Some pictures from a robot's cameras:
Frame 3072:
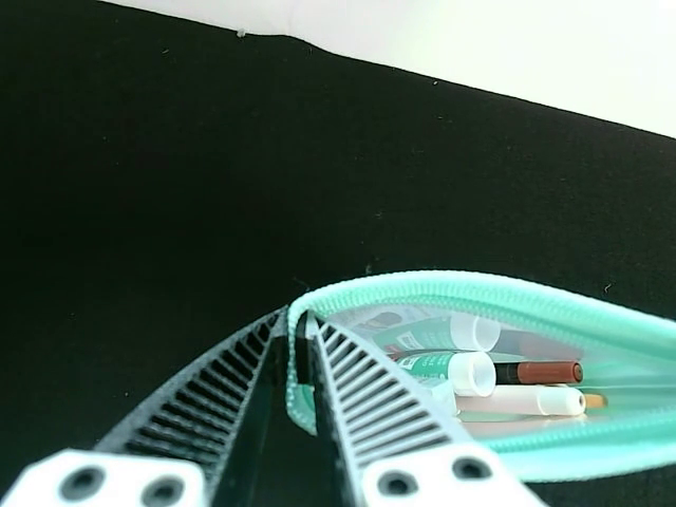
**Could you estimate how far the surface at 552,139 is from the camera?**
roughly 11.2 inches

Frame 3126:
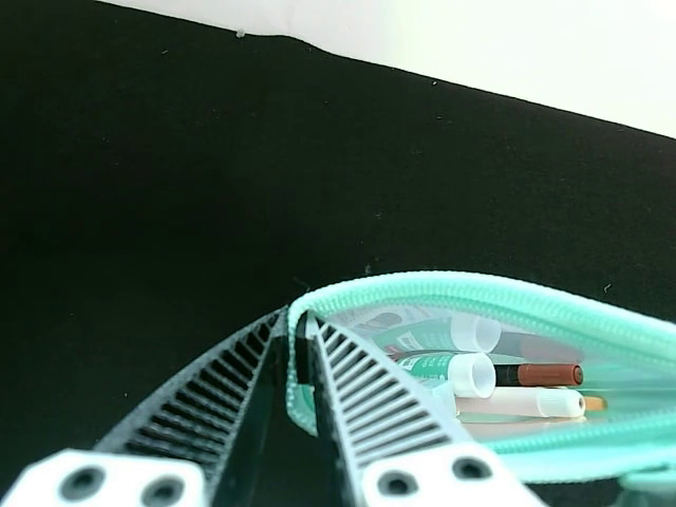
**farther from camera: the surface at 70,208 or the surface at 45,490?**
the surface at 70,208

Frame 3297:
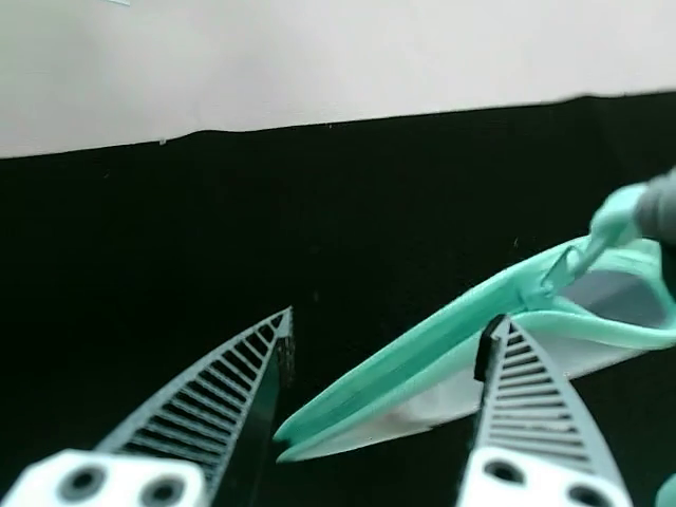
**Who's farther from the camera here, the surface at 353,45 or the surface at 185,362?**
the surface at 353,45

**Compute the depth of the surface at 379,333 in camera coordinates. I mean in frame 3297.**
roughly 13.9 inches

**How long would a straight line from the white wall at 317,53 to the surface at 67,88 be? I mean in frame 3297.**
roughly 8.3 inches

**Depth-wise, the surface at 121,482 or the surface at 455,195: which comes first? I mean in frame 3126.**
the surface at 121,482

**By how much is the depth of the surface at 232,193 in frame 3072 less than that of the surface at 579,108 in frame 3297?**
6.6 inches

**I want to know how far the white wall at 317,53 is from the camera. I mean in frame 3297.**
roughly 16.4 inches

